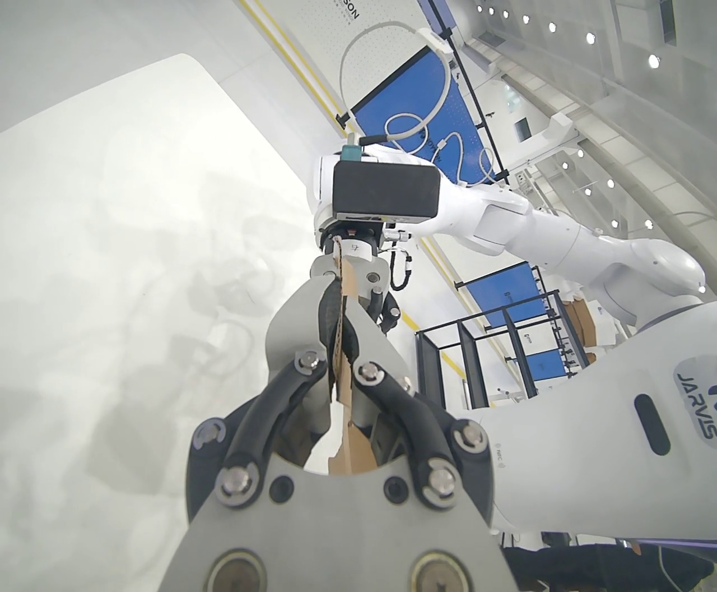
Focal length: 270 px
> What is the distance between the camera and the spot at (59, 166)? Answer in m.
0.242 m.
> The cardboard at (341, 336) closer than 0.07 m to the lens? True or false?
False.
